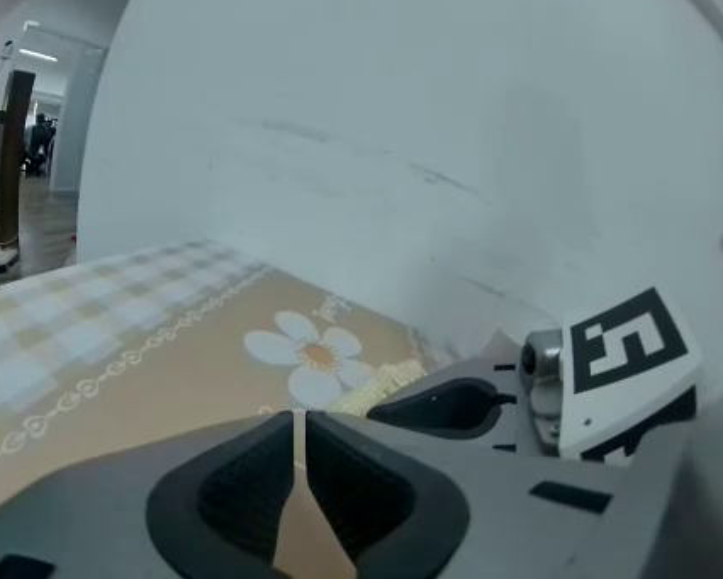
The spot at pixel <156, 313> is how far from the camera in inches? 9.0 inches
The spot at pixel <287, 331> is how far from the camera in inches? 12.8 inches
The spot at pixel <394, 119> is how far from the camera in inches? 17.1 inches
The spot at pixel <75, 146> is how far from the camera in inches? 77.1 inches
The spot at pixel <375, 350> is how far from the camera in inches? 15.2 inches
